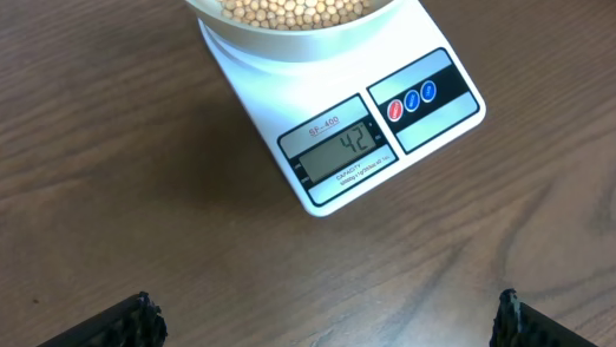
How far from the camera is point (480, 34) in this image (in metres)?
0.308

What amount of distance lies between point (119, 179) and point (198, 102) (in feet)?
0.262

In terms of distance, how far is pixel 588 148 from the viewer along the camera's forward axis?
0.285 m

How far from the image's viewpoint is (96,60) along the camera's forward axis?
0.304 metres

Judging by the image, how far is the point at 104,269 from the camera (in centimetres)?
26.8

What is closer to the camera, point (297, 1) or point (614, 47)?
point (297, 1)

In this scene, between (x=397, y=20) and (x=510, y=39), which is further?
(x=510, y=39)

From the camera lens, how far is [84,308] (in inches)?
10.32

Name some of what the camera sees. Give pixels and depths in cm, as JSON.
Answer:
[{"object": "scale", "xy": [339, 122], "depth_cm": 27.0}]

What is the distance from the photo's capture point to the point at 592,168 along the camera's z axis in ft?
0.924

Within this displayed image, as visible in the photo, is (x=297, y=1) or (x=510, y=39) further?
(x=510, y=39)

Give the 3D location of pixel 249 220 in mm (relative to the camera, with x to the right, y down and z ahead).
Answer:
(-41, 33, 275)

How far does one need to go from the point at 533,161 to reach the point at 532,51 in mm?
94

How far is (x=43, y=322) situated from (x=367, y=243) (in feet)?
0.736

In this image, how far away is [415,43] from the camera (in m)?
0.280

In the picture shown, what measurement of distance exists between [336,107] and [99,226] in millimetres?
186

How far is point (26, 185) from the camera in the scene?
0.282 m

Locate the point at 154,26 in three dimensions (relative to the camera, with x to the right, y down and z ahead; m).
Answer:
(-0.120, -0.115, 0.311)
